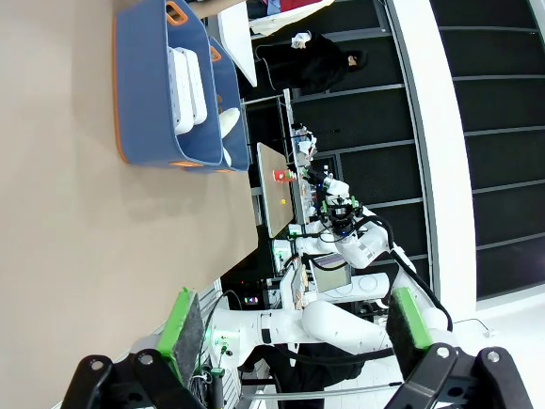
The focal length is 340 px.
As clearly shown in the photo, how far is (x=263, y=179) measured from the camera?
201.2cm

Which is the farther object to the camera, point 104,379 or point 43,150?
point 43,150

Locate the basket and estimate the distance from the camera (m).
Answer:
[144, 85], 0.418 m

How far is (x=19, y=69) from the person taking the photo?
256 mm

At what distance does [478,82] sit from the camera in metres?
3.884

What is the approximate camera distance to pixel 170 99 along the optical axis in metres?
0.408

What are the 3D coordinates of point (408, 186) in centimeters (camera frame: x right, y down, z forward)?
(183.4, -24.1, 437.6)

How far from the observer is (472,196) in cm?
396.5

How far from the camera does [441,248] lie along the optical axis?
403.2cm

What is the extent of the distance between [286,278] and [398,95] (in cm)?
329.1

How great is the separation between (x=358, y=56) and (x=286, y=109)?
148.8cm

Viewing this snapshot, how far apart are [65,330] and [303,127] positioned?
4.484 m

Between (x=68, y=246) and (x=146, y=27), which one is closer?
(x=68, y=246)

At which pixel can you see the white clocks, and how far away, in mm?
(186,88), 495 mm

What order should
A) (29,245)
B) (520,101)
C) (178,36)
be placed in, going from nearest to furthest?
1. (29,245)
2. (178,36)
3. (520,101)

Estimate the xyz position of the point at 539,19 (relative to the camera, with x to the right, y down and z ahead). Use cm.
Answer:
(415.3, -290.2, 354.0)

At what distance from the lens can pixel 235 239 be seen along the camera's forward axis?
3.033 feet

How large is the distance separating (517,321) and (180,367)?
15.387ft

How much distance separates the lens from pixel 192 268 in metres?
0.626
